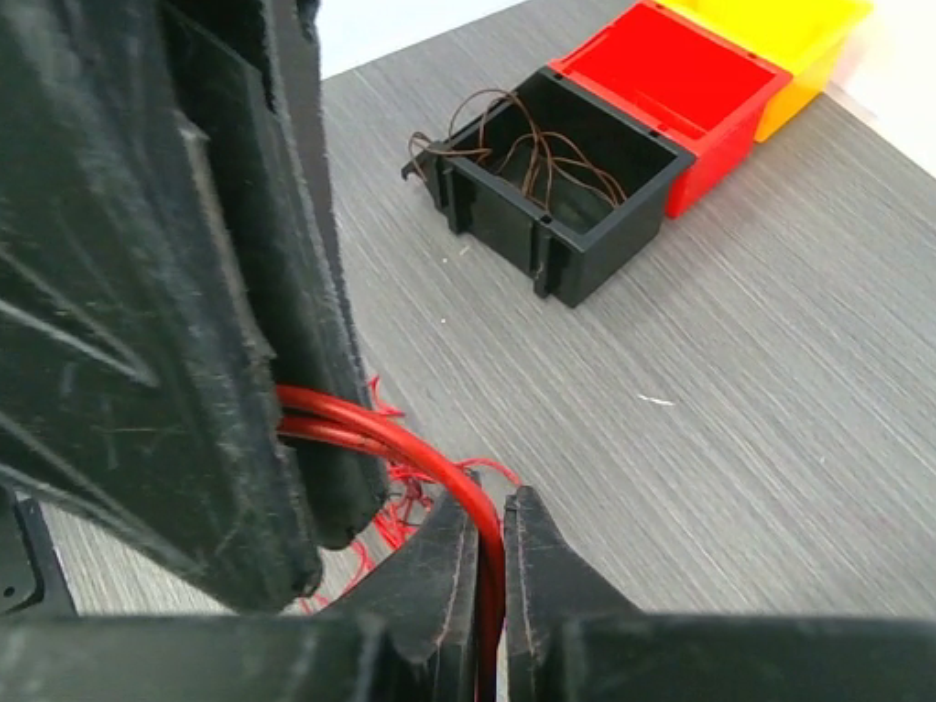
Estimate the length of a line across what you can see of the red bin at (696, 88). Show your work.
Actual size ≈ 15.8 cm
Edges: (624, 14), (741, 160)
Apparent size = sqrt((741 - 624)^2 + (160 - 14)^2) = 187 px
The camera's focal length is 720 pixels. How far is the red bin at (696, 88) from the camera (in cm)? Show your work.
Depth = focal length * actual size / apparent size = 720 * 15.8 / 187 = 60.8 cm
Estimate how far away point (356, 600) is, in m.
0.09
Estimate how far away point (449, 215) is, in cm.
53.7
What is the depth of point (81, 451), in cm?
9.3
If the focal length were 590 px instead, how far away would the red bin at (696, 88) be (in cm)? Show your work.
Depth = focal length * actual size / apparent size = 590 * 15.8 / 187 = 49.9 cm
